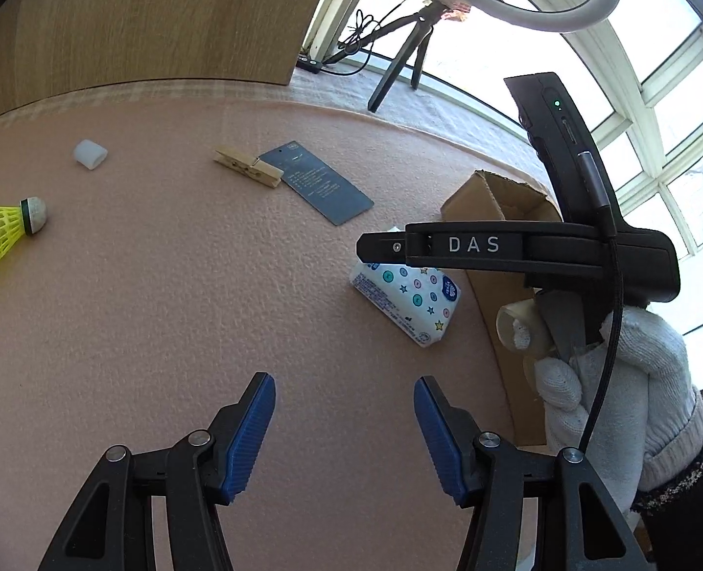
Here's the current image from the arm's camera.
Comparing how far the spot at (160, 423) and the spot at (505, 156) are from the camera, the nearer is the spot at (160, 423).
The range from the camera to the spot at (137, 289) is 6 inches.
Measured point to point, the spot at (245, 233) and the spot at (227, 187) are 2 inches apart.
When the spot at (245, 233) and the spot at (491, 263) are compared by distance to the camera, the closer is the spot at (491, 263).
